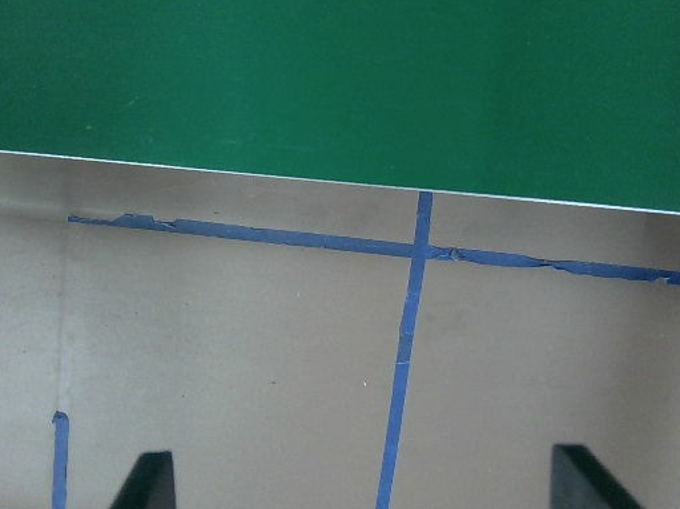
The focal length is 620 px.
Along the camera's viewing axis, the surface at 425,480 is 0.48 m out.
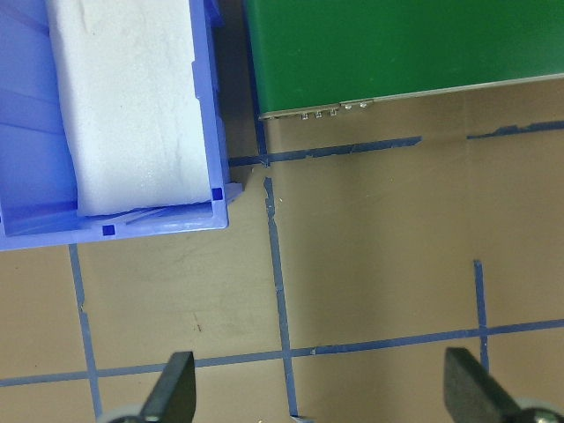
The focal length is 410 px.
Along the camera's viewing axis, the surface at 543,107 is 0.47 m out.
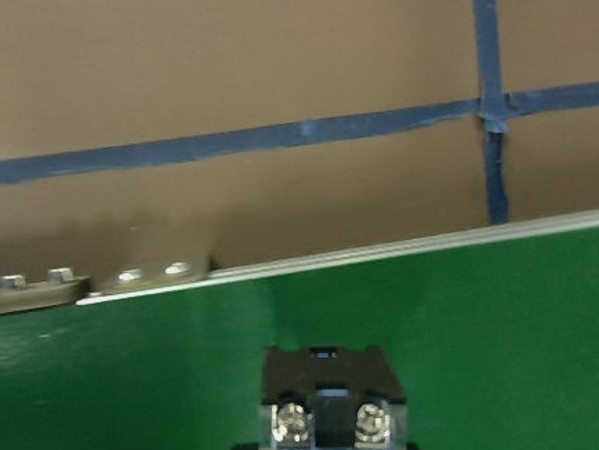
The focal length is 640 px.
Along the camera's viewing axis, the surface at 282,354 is 0.15 m out.
